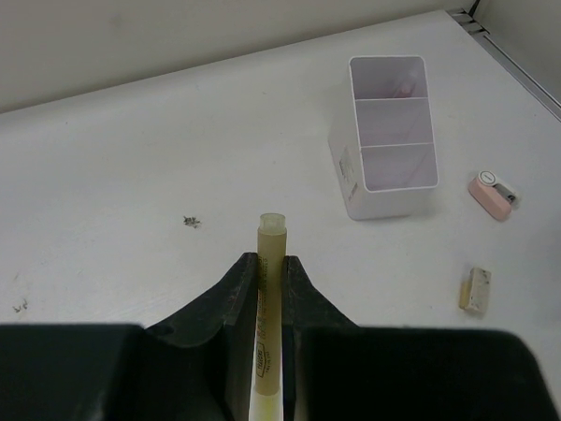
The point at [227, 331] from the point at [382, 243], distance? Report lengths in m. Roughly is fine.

0.41 m

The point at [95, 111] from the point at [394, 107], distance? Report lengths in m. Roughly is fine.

0.41 m

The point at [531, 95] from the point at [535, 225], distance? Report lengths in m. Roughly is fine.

0.27 m

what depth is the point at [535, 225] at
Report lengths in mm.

492 mm

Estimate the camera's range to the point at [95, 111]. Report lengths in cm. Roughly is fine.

52 cm

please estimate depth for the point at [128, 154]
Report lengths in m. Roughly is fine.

0.49 m

